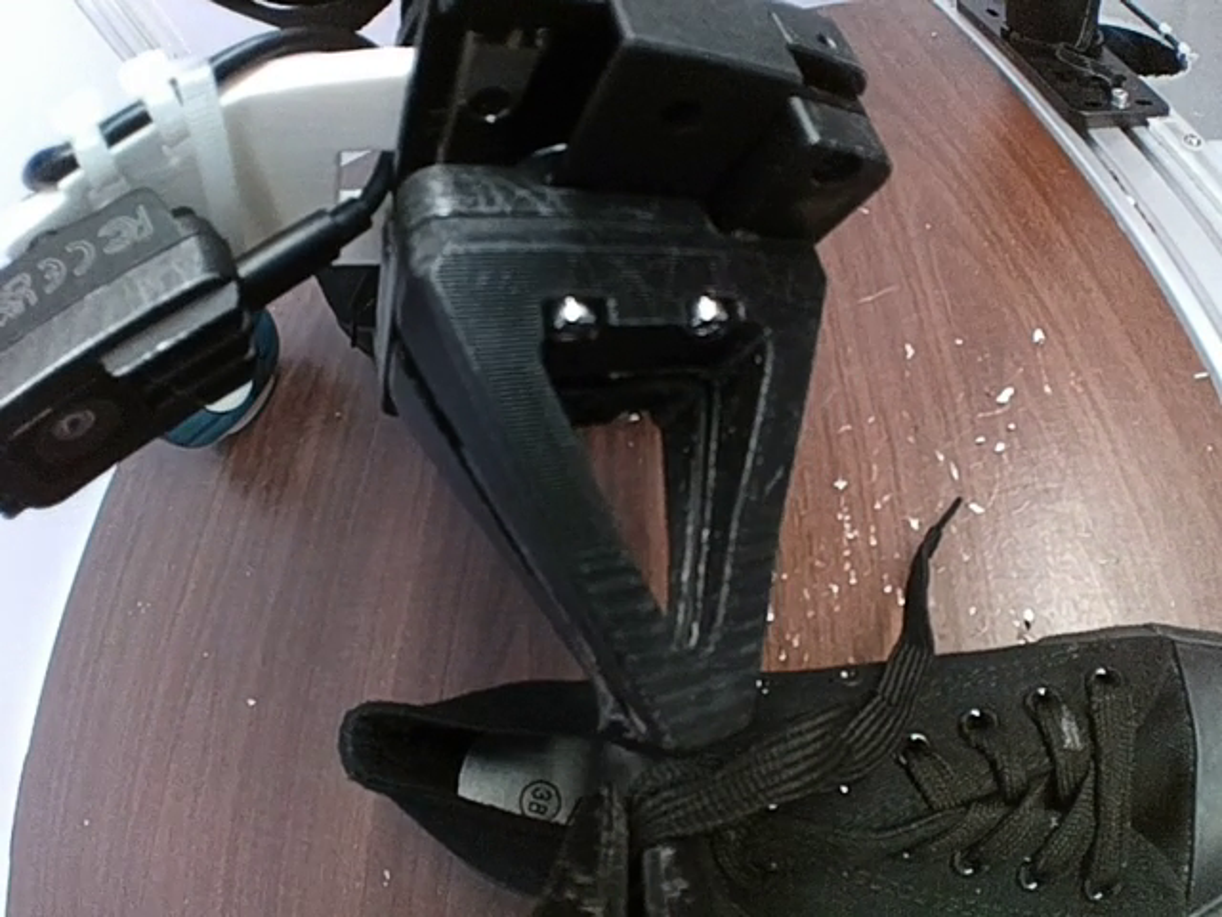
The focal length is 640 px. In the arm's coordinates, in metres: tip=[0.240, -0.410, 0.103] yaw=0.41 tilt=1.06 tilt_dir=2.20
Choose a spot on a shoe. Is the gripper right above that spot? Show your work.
Shoe: at (1041, 778)
Spot straight below the gripper: (746, 830)
Gap right in the picture ≈ 0.075 m
Gap up in the picture ≈ -0.001 m
Picture right, in the arm's axes = (cos(yaw), sin(yaw)) = (cos(0.41), sin(0.41)) = (0.917, 0.399)
Picture up, in the arm's axes = (-sin(yaw), cos(yaw)) = (-0.399, 0.917)
Move = gap right × picture right + gap up × picture up = 0.075 × (0.917, 0.399) + (-0.001) × (-0.399, 0.917) = (0.069, 0.029) m
Goal = tip + move = (0.240, -0.410) + (0.069, 0.029) = (0.309, -0.381) m
Distance to move = √(0.069² + 0.029²) = 0.075 m
Lined up (within 0.02 m)? 0.075 ≥ 0.02, so no
